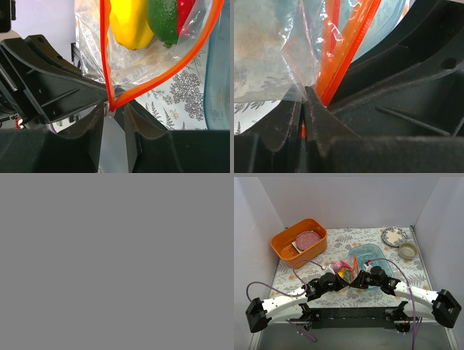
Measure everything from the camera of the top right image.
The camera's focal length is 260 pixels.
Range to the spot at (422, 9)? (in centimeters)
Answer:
19.3 centimeters.
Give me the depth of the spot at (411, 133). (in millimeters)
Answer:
172 millimeters.
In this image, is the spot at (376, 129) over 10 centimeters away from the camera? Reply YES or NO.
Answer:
YES.
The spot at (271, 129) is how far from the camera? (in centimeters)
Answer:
8.3 centimeters.
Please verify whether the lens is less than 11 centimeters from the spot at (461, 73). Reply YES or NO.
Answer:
NO.
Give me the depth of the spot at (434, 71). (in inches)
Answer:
6.0 inches.
